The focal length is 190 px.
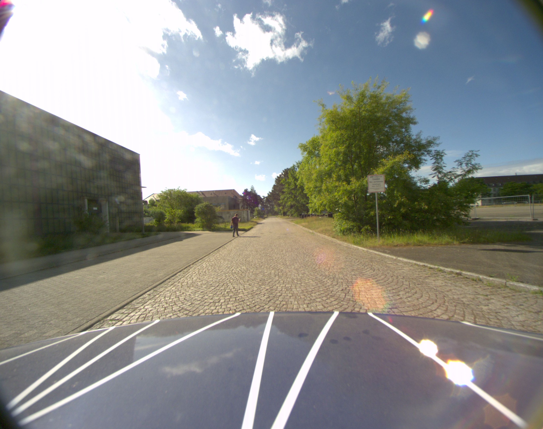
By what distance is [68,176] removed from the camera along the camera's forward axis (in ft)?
54.1

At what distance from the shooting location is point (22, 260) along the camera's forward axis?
7.98 m

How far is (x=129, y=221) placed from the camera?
23281 millimetres

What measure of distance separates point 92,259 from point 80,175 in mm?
15057

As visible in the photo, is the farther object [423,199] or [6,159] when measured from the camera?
[6,159]

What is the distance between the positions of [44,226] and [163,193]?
19.8 metres

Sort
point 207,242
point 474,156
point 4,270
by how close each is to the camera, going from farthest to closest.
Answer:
point 207,242, point 474,156, point 4,270

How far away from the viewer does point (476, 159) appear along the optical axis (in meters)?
8.69

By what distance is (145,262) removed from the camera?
736cm

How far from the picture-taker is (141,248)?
417 inches

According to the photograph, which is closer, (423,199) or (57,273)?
(57,273)

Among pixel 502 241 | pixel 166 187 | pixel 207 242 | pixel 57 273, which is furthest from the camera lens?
pixel 166 187

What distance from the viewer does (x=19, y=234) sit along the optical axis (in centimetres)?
1316

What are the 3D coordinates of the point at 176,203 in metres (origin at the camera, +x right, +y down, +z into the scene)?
(-16.65, -2.34, 33.21)

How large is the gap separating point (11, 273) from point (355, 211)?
14423 millimetres

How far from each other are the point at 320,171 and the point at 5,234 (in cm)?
2093

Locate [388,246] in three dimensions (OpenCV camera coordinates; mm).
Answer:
(4752, 1204, 7810)

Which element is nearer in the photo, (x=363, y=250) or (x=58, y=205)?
(x=363, y=250)

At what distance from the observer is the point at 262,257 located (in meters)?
7.54

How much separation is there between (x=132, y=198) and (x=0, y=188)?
11657 mm

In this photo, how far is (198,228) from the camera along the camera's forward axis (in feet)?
76.4

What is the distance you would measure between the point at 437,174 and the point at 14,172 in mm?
26293

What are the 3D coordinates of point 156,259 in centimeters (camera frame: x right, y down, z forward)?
(-481, 177, 791)
